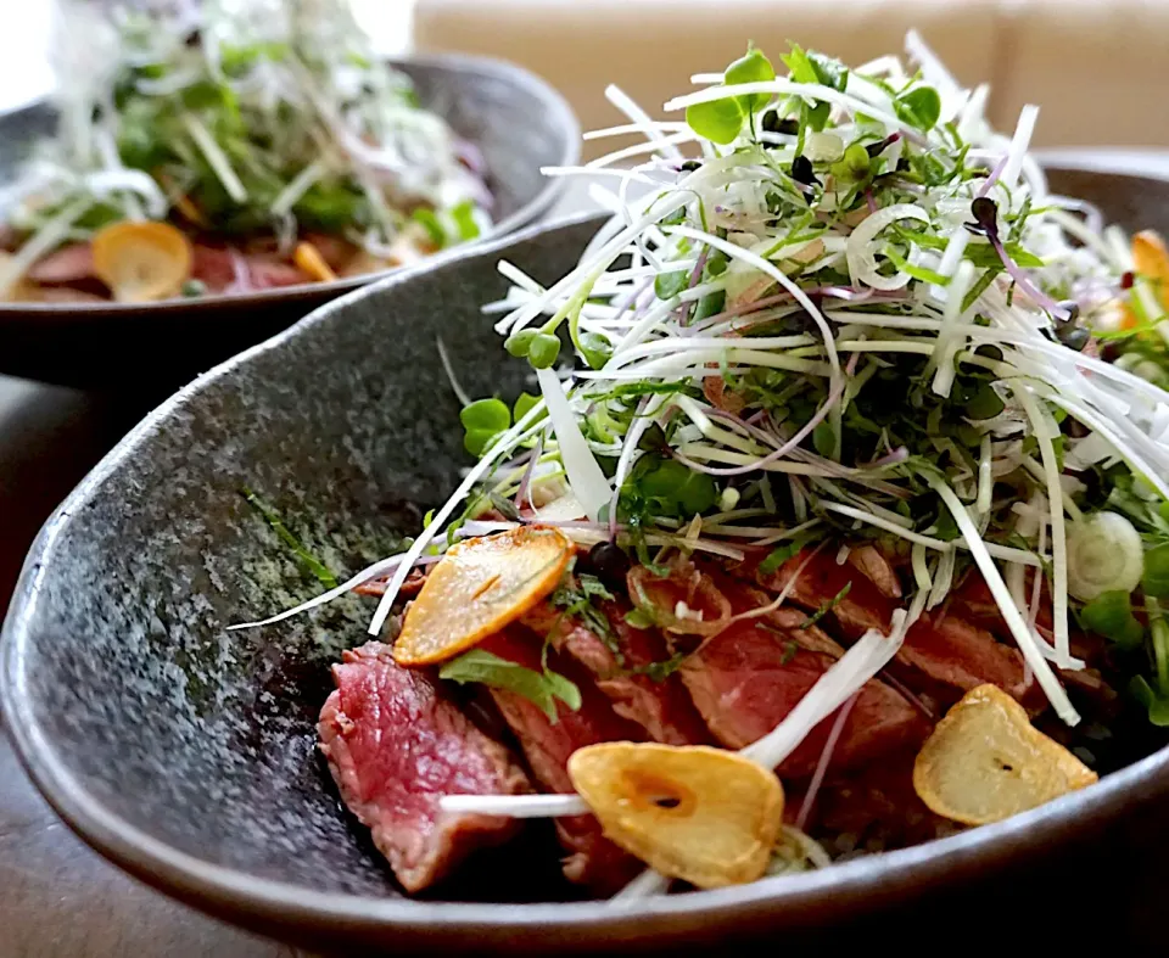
[request] how far away is the golden garlic slice at (x=683, y=807) from the camera in this shot
Give it in centimetres. Number only.
[reply] 19.1
[request] How far into the scene is the green sprout leaf at (x=514, y=681), counting from the camera? Give it in centimetres. Number only.
[reply] 20.7
[request] Less than 11 cm between the lens and the chopped herb at (x=291, y=541)?
[reply] Nope
[request] How far does the camera sit from the point at (x=637, y=777)? Give it in centimetres. Number only.
[reply] 19.2
[request] Please tell me the depth of the point at (x=430, y=443) as seen from the camera. Give it in centimetres. Number only.
[reply] 26.5
[request] Determine the distance from the green sprout leaf at (x=514, y=681) to the chopped herb at (x=291, y=541). Give it in centimetres. Number only.
[reply] 4.4
[request] How far are the point at (x=692, y=605) and the golden garlic slice at (x=683, y=807) from each other? Give it in centimetres. Number only.
[reply] 3.0
[request] What is the distance between the camera and the point at (x=692, y=605)? Give it in centimetres. Number only.
[reply] 21.2
